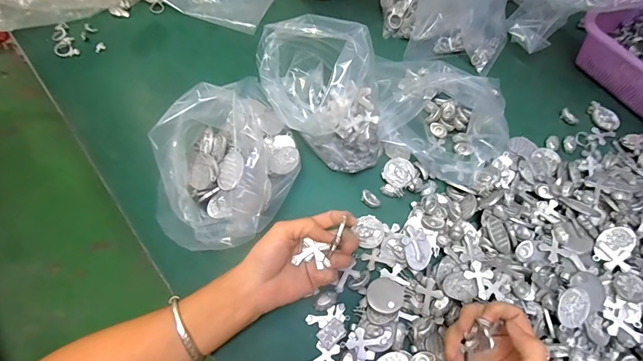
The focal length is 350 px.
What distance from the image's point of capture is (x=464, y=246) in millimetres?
391

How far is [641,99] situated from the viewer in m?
0.483

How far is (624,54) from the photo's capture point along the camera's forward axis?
18.69 inches

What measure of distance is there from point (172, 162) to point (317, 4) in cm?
39.4

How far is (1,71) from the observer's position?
1370 mm

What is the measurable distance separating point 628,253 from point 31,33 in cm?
82.5

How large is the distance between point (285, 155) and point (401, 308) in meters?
0.212

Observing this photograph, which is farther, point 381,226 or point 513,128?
point 513,128

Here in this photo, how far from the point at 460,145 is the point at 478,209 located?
0.097 meters

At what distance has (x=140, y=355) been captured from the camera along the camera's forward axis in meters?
0.311

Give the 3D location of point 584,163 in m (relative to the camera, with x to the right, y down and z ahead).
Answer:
(0.349, -0.023, 0.451)

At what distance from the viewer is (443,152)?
18.45 inches

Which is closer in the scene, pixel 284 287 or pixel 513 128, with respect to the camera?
pixel 284 287

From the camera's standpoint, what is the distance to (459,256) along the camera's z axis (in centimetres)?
38.6

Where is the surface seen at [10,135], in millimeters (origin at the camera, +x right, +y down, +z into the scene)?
(-1085, -160, 1300)

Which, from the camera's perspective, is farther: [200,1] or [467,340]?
[200,1]

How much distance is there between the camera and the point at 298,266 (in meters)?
0.356

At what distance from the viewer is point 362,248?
0.410 m

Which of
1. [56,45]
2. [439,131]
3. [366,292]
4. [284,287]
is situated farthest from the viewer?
[56,45]

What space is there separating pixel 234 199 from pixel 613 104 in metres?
0.563

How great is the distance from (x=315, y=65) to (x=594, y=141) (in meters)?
0.404

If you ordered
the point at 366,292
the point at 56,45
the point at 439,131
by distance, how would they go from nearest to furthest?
the point at 366,292 → the point at 439,131 → the point at 56,45

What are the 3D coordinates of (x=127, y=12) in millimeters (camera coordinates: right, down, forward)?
(-301, -263, 563)
